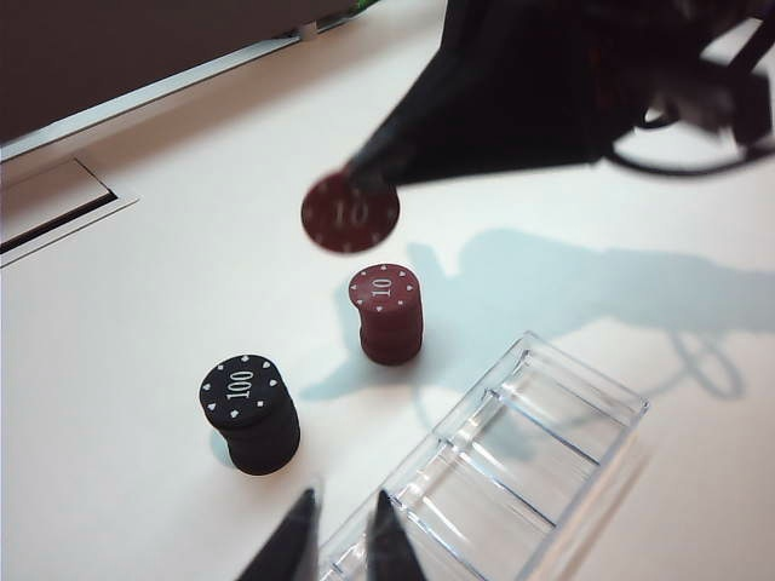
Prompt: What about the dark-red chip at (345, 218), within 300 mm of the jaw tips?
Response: yes

